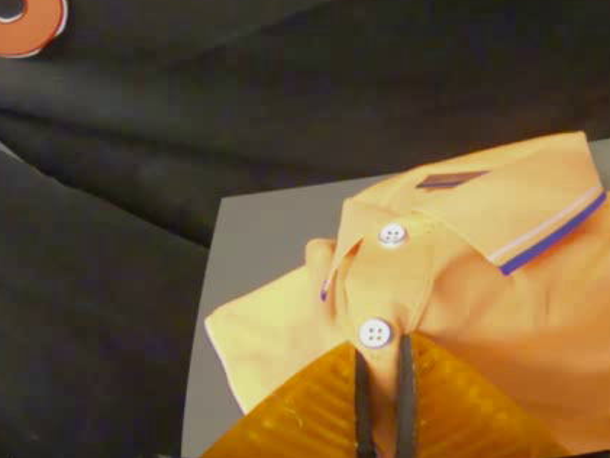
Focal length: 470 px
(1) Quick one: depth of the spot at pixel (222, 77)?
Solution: approx. 66.0 cm
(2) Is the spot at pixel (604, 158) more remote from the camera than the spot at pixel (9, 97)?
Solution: no
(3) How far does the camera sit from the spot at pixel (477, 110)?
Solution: approx. 68.4 cm
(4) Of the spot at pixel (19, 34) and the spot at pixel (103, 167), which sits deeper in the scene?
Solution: the spot at pixel (103, 167)
